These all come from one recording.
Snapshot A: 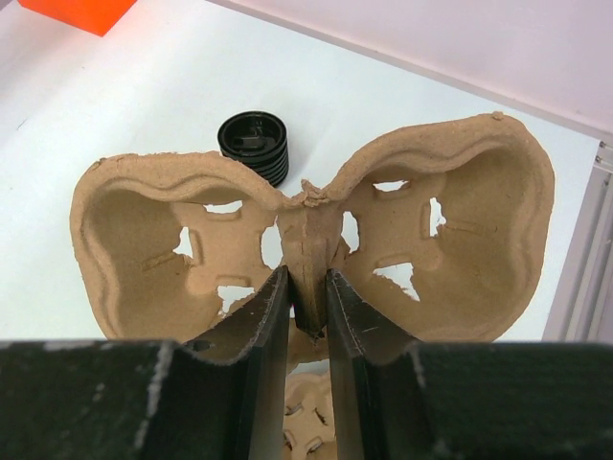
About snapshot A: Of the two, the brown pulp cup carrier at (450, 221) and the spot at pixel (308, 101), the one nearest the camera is the brown pulp cup carrier at (450, 221).
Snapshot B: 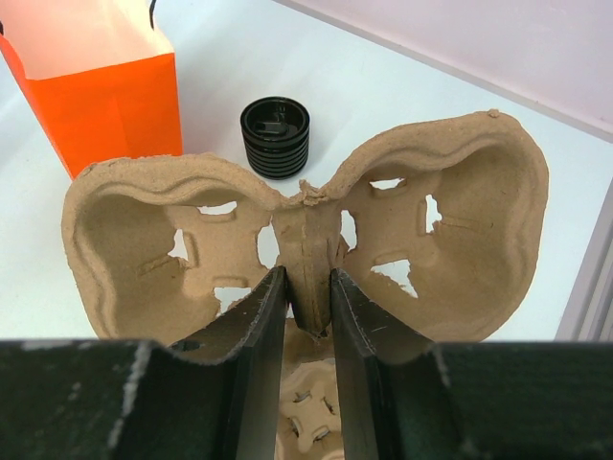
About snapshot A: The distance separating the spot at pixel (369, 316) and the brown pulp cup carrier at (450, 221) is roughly 0.109 meters.
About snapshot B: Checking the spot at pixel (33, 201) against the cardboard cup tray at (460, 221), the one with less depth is the cardboard cup tray at (460, 221).
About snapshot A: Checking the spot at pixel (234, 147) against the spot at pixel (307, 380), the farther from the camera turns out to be the spot at pixel (234, 147).
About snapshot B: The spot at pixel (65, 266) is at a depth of 0.514 meters.
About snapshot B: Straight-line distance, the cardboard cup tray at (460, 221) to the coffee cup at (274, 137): 0.358 meters.
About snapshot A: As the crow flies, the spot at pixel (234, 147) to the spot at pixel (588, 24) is 0.478 meters.
